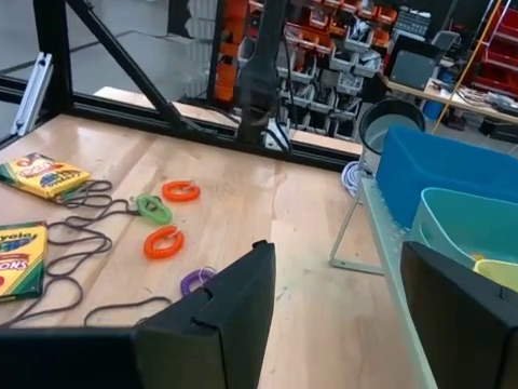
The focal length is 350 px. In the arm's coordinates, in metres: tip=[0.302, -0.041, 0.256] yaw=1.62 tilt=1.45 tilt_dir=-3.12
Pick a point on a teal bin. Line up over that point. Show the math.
Teal bin: pixel (473, 227)
Spot straight below the gripper: below the picture
Gap right in the picture ≈ 0.179 m
Gap up in the picture ≈ 0.197 m
Picture right, in the arm's axes = (cos(yaw), sin(yaw)) = (cos(1.62), sin(1.62)) = (-0.049, 0.999)
Picture up, in the arm's axes = (-sin(yaw), cos(yaw)) = (-0.999, -0.049)
Move = gap right · picture right + gap up · picture up = 0.179 · (-0.049, 0.999) + 0.197 · (-0.999, -0.049) = (-0.206, 0.169) m
New position = tip + move = (0.302, -0.041) + (-0.206, 0.169) = (0.096, 0.128) m
Length of the move = √((-0.206)² + 0.169²) = 0.266 m
Already lined up (within 0.02 m)? 0.266 ≥ 0.02, so no
